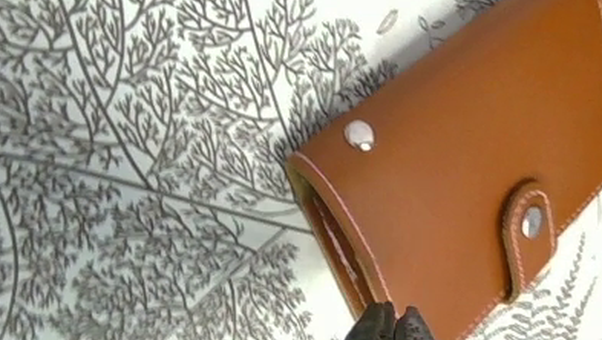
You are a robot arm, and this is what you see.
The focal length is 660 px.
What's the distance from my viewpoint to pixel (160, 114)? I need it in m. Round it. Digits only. 0.13
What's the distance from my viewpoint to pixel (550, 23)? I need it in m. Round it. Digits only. 0.17
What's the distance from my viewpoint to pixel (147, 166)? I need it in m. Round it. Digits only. 0.13
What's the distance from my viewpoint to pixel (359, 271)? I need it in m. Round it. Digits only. 0.16
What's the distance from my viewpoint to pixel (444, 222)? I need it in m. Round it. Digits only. 0.16
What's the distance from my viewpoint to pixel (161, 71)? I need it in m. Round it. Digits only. 0.13
